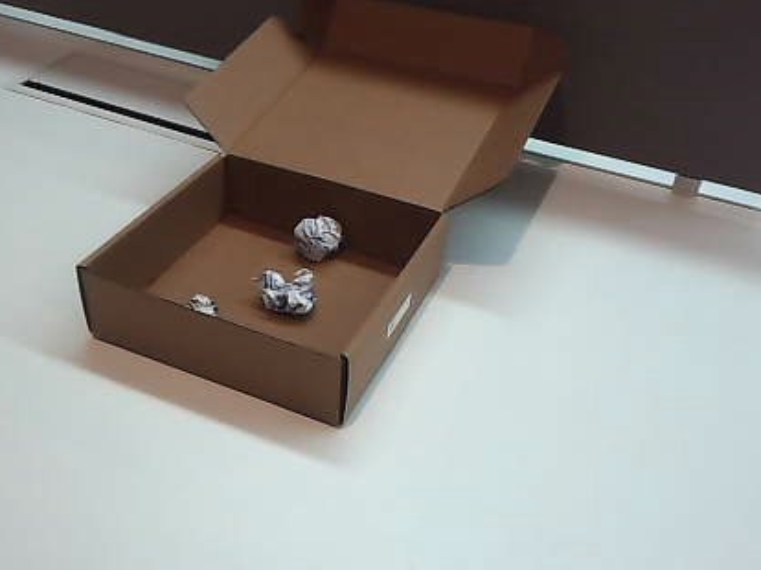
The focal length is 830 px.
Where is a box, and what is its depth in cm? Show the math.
Pixel: (375, 118)
Opposite edges: (188, 98), (442, 263)
Apparent span = √((442 - 188)² + (263 - 98)²) = 303 px
Actual span ≈ 25.9 cm
Distance = focal length · actual span / apparent span = 830 · 25.9 / 303 = 70.9 cm
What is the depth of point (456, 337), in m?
0.62
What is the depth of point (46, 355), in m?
0.59
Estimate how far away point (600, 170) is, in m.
0.82
